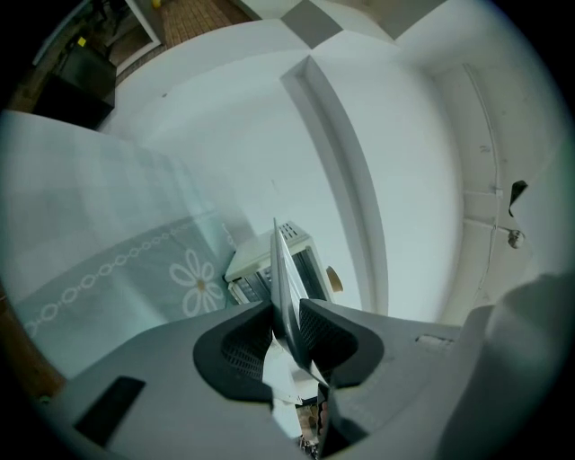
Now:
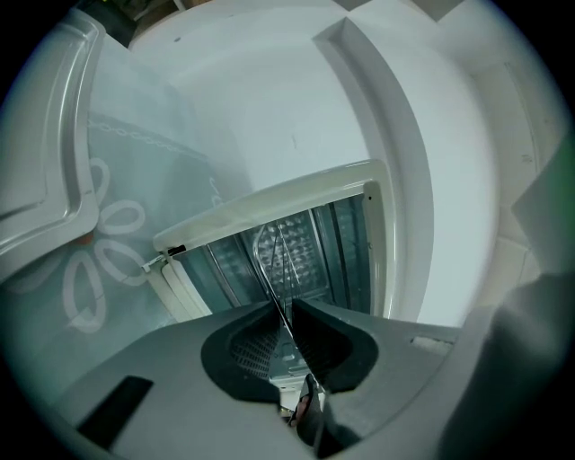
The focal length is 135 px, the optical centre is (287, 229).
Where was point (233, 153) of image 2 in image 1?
[230, 198]
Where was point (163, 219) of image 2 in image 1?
[217, 264]
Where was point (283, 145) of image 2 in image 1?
[266, 190]
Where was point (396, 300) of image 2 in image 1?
[366, 288]
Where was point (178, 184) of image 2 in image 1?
[214, 240]
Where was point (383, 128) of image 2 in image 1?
[340, 163]
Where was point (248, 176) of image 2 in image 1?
[244, 215]
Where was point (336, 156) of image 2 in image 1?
[304, 193]
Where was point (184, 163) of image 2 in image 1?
[210, 223]
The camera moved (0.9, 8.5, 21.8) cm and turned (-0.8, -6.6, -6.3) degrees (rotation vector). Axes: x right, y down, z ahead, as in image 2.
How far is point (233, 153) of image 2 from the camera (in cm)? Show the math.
Match in image 1: (230, 198)
Lens distortion: too large to triangulate
Depth ≈ 42.1 cm
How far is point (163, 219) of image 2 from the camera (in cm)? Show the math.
Match in image 1: (217, 264)
Lens distortion: too large to triangulate
Depth ≈ 14.7 cm
